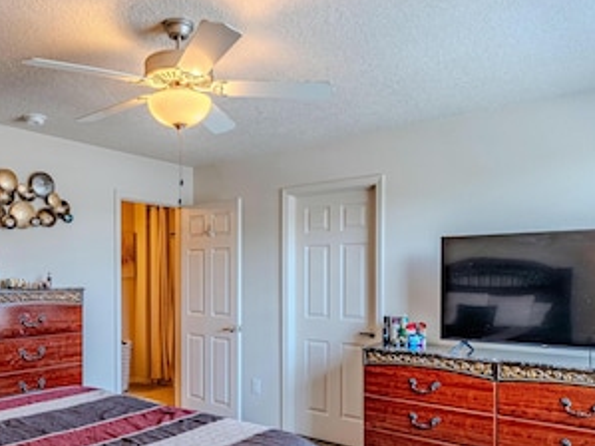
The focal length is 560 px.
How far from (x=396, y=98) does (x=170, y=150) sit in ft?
6.37

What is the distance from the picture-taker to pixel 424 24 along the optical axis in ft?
8.32

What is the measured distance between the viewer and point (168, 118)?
224cm

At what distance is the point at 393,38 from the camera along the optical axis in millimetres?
2650

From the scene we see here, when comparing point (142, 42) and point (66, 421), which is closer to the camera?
point (66, 421)

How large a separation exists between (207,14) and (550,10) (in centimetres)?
135

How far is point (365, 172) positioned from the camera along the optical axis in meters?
4.23

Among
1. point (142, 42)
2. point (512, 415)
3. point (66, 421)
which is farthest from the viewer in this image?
point (512, 415)

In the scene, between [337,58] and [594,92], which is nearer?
[337,58]

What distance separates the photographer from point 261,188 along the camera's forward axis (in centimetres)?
475

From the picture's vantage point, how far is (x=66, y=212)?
4.07 metres

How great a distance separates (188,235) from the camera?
518cm

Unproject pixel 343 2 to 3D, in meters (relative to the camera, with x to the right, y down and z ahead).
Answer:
(0.15, -0.83, 2.30)

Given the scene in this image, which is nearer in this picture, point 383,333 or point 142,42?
point 142,42

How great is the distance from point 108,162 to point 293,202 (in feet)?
5.09

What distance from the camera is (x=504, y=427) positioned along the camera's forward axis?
3.07 metres

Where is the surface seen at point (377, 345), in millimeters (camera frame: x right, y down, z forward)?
(518, 843, 3818)

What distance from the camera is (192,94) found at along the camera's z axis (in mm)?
2196

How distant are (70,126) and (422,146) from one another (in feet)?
7.93

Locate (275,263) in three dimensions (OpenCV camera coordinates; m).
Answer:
(-0.20, 0.35, 4.62)

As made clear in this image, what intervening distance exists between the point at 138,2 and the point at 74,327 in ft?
7.59

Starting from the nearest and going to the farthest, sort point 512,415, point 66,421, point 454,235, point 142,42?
point 66,421
point 142,42
point 512,415
point 454,235

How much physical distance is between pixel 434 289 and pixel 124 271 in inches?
172
